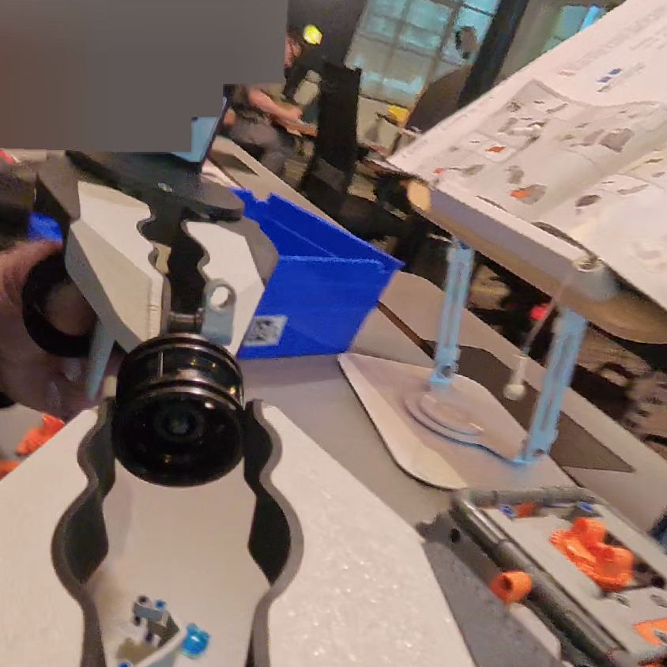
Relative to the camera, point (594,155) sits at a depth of 56.3 cm.
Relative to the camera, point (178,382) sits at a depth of 12.9 cm.
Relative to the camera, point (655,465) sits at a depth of 70.9 cm.
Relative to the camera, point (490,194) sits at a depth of 58.7 cm.
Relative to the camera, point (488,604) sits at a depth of 8.5 cm.
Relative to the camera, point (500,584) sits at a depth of 22.6 cm.
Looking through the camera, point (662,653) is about 21.8 cm away.
